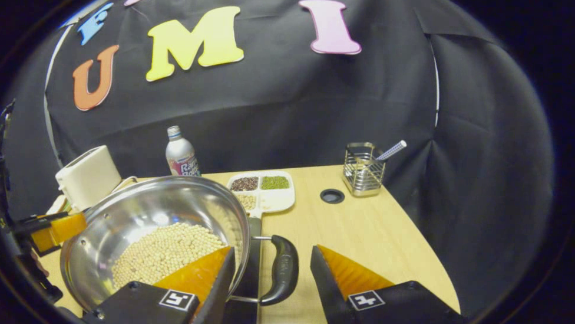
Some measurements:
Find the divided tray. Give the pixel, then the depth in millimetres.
x=264, y=191, 406 mm
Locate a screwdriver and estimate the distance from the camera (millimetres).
Not in view.
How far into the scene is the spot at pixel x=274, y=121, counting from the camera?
579 mm.
